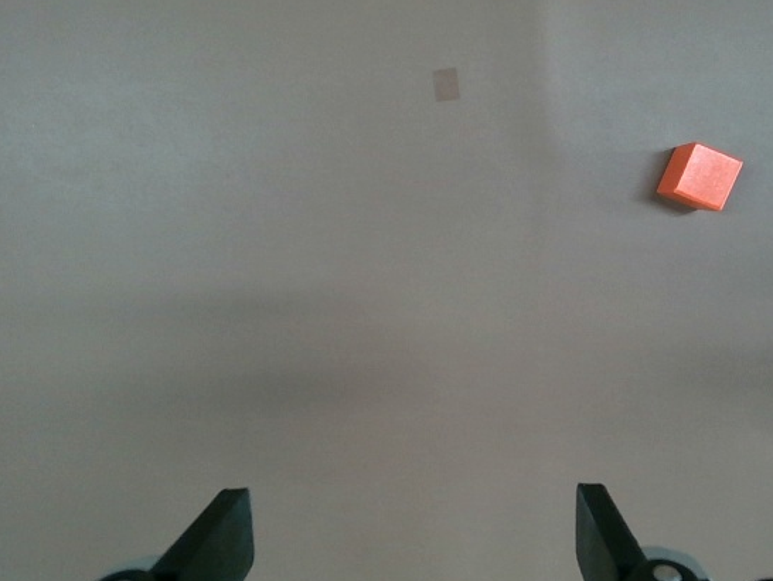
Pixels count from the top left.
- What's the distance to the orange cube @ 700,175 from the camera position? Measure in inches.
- The orange cube @ 700,175 has a depth from the camera of 19.5 in.
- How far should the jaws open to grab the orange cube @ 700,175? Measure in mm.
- The estimated width of the orange cube @ 700,175 is 61 mm.
